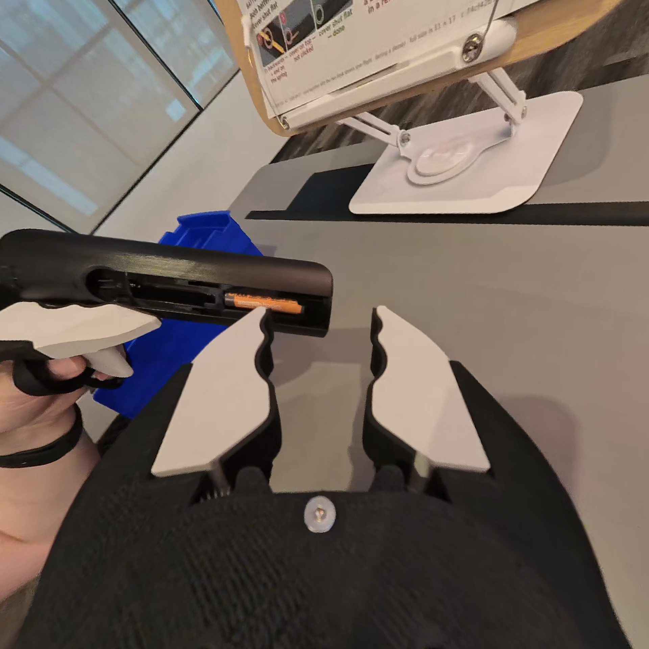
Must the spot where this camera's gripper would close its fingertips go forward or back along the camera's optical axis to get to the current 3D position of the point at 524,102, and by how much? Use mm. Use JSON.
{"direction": "forward", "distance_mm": 123}

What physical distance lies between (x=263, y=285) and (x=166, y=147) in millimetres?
3064

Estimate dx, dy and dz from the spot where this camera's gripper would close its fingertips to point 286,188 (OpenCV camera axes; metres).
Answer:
(-0.078, -0.277, 0.421)

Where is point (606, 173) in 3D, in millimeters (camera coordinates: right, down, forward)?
(231, -124, 222)

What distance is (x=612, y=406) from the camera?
6.09 inches

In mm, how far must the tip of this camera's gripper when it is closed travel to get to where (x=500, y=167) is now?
276

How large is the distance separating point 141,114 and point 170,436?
10.371 ft

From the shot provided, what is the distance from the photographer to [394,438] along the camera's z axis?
0.068m

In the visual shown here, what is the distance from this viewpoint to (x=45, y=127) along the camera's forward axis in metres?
1.928

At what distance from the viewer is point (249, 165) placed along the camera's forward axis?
9.339 feet

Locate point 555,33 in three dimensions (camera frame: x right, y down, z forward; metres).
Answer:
(0.124, -0.156, 0.146)

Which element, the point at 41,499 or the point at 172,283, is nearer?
the point at 172,283

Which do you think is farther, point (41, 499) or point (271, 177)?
point (271, 177)

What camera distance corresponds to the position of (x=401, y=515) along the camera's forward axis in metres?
0.050

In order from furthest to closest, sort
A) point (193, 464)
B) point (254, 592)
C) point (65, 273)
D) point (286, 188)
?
point (286, 188) → point (65, 273) → point (193, 464) → point (254, 592)

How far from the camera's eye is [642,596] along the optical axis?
120 mm

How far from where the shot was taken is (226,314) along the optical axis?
0.150m

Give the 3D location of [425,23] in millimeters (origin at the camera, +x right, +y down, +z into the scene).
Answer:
(65, -193, 174)

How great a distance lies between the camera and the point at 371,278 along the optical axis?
0.307 m

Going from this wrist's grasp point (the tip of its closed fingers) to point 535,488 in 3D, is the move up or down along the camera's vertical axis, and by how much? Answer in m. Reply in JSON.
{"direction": "down", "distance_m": 0.041}

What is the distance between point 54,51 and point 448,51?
3093mm

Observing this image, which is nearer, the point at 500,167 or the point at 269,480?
the point at 269,480

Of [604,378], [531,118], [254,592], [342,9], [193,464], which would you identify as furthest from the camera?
[531,118]

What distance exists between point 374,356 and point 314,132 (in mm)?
3388

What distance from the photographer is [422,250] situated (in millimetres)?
287

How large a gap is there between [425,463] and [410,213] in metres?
0.313

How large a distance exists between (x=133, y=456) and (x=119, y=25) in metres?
3.359
